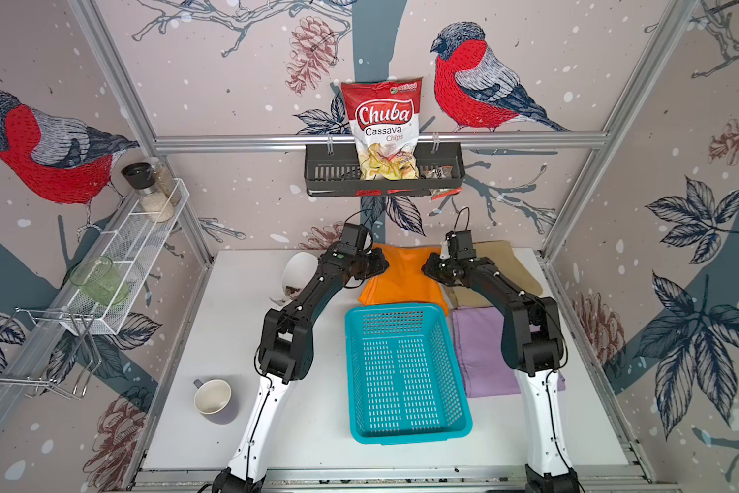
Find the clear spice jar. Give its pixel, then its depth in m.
(166, 181), 0.871 m
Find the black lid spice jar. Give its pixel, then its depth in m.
(157, 208), 0.844 m
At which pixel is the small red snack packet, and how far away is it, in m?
(453, 191), 0.910 m
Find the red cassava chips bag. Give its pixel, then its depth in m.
(386, 142), 0.852 m
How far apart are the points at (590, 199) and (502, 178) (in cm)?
25.8
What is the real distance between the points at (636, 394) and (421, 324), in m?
0.56
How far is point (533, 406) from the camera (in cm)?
66.2
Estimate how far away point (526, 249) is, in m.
1.24
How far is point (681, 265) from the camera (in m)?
0.75
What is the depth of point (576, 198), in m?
1.07
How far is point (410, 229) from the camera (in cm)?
122.4
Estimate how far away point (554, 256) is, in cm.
124.9
